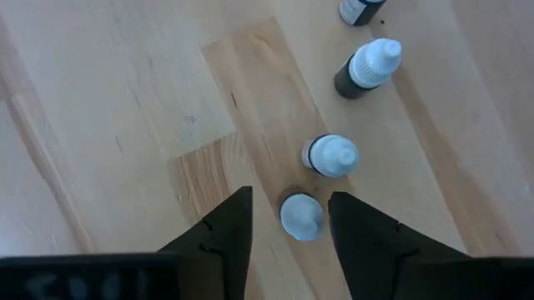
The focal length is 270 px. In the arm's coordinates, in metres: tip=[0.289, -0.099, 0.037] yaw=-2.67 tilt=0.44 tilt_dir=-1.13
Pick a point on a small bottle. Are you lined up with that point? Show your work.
Small bottle: pixel (370, 67)
Spot straight below the gripper: (293, 199)
Gap right in the image ≈ 0.030 m
Gap up in the image ≈ 0.052 m
Image right, in the arm's axes = (cos(yaw), sin(yaw)) = (cos(-2.67), sin(-2.67)) = (-0.891, -0.454)
Image up, in the arm's axes = (-sin(yaw), cos(yaw)) = (0.454, -0.891)
Move = gap right · image right + gap up · image up = 0.030 · (-0.891, -0.454) + 0.052 · (0.454, -0.891) = (-0.003, -0.060) m
New position = tip + move = (0.289, -0.099) + (-0.003, -0.060) = (0.286, -0.159) m
Length of the move = √((-0.003)² + (-0.060)²) = 0.060 m
Lined up (within 0.02 m)? 0.060 ≥ 0.02, so no
